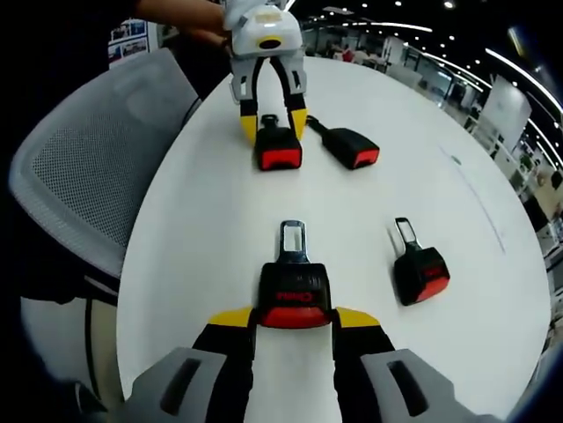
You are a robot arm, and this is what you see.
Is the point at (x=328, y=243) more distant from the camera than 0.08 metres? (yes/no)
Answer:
Yes
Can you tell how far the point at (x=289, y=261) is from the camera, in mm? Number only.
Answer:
145
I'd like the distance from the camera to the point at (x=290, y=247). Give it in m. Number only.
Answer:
0.163
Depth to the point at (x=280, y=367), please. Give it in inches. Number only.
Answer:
4.2
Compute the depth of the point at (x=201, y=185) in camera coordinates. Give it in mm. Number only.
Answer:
203
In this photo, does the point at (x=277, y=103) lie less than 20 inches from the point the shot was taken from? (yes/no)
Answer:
Yes
